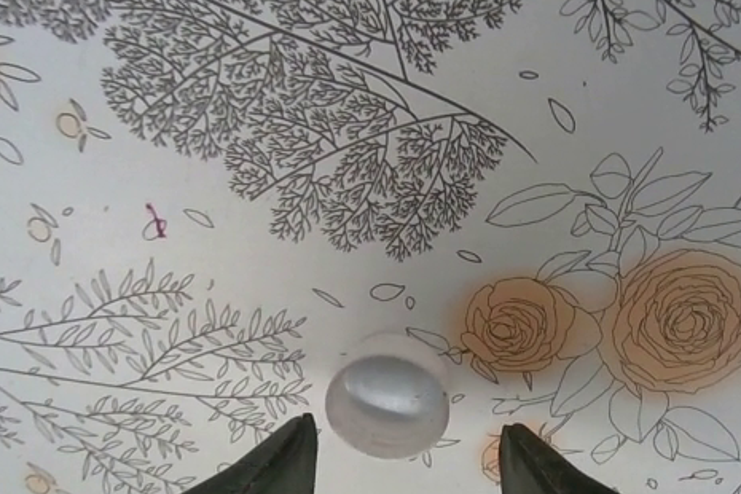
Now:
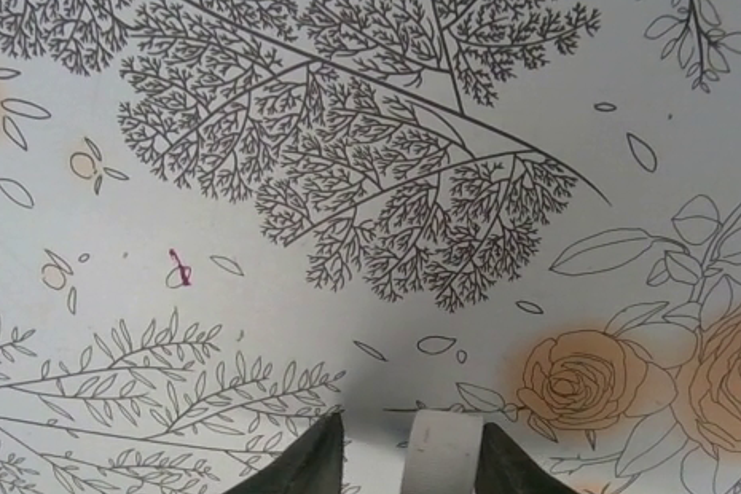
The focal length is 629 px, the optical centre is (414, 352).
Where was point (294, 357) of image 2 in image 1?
[259, 305]
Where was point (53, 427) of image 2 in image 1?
[35, 376]
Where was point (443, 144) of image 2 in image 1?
[390, 107]
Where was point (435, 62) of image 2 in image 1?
[382, 34]
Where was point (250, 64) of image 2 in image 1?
[220, 34]
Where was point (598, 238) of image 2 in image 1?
[527, 192]
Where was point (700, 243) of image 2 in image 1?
[615, 196]
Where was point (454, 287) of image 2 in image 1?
[402, 238]
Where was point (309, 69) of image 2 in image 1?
[272, 39]
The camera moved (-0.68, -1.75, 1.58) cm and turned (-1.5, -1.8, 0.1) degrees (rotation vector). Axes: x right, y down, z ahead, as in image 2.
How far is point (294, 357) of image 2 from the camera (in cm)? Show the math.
Same point in image 1: (259, 305)
Lens distortion: small
Without the rotation = (259, 305) rotated by (1.5, 1.8, -0.1) degrees = (279, 289)
Parallax in y = 289 - 357 = -68 px
Pixels from centre = 289 - 352 = -63 px
Depth = (focal length * move down - pixels from centre * move ahead) / parallax = (629 * (-1.75) - (-63) * 1.58) / (-68) = (-1100.75 - (-99.54)) / (-68) = -1001.21 / (-68) = 14.7 cm
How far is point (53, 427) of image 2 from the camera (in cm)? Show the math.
Same point in image 1: (35, 376)
Lens distortion: small
Without the rotation = (35, 376) rotated by (1.5, 1.8, -0.1) degrees = (62, 360)
Parallax in y = 360 - 427 = -67 px
Pixels from centre = 360 - 352 = 8 px
Depth = (focal length * move down - pixels from centre * move ahead) / parallax = (629 * (-1.75) - 8 * 1.58) / (-67) = (-1100.75 - 12.64) / (-67) = -1113.39 / (-67) = 16.6 cm
